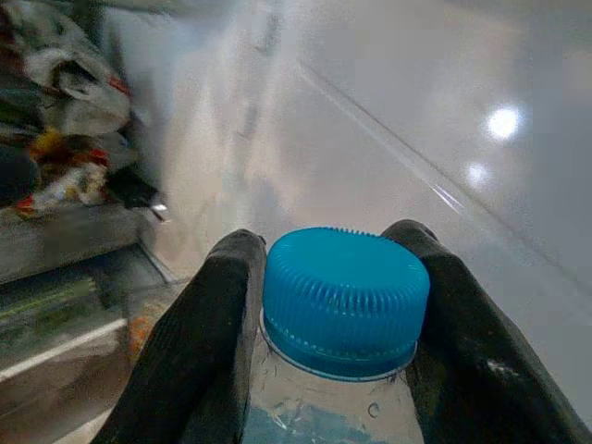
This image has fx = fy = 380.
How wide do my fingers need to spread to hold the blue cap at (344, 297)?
0.029 m.
